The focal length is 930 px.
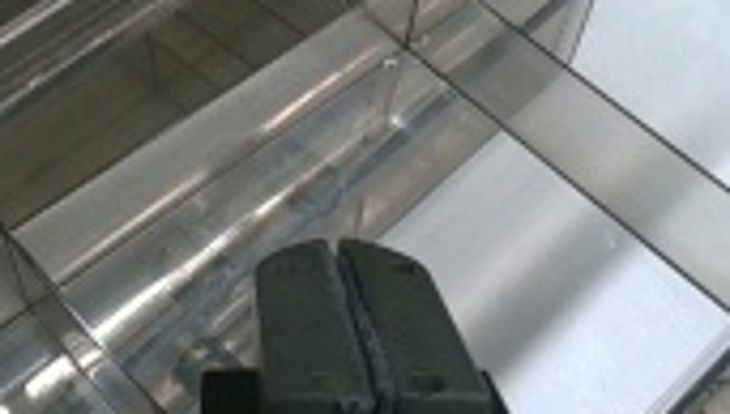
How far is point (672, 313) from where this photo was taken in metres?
0.215

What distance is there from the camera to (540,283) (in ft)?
0.713

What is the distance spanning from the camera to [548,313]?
213mm

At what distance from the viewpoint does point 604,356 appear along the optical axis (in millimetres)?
208

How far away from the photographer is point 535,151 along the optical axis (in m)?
0.239

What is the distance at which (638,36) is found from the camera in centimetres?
26.6

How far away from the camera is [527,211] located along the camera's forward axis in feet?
0.750

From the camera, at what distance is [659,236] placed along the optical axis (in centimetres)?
22.7

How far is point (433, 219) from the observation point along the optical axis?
0.738 ft
